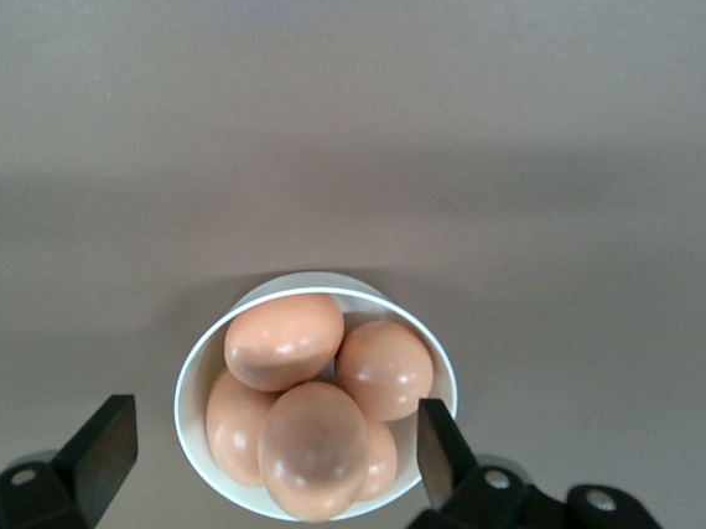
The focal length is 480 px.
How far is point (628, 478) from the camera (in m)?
0.279
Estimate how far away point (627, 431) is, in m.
0.268
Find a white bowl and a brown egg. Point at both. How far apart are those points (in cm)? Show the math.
White bowl: at (190, 424), depth ≈ 21.2 cm
Brown egg: at (280, 342), depth ≈ 19.7 cm
Offset in the image plane ≈ 5.7 cm
Depth offset = 21.2 − 19.7 = 1.5 cm
Total distance = √(offset in the image plane² + depth offset²) = √(5.7² + 1.5²) = 5.9 cm
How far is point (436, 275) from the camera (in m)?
0.235
